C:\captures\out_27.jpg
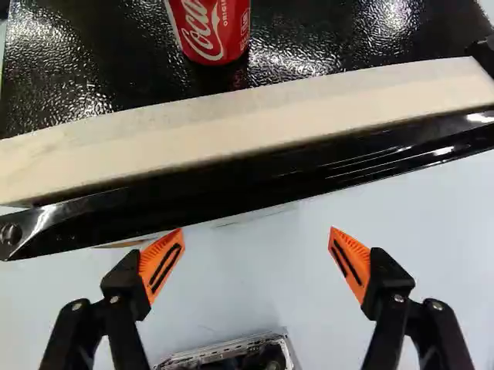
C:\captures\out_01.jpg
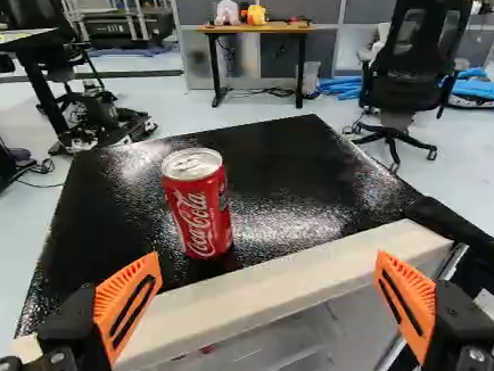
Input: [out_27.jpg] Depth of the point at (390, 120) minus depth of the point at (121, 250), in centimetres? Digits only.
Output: -70.9
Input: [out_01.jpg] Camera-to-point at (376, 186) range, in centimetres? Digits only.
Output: 37.5
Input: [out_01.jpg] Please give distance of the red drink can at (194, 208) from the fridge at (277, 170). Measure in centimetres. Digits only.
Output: 20.1
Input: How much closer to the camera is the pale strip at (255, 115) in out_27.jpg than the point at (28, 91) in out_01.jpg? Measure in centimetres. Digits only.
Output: 349.8
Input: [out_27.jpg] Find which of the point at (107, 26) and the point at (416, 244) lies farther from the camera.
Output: point at (416, 244)
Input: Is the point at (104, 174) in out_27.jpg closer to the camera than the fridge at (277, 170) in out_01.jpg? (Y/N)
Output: Y
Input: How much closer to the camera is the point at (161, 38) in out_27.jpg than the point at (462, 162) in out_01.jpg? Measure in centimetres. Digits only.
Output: 170.3
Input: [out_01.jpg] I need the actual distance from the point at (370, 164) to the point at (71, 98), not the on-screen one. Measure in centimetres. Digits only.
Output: 313.2
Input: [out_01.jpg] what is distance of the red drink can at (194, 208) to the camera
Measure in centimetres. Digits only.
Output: 24.5
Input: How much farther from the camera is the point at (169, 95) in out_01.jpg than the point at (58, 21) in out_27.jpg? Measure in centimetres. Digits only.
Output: 308.3
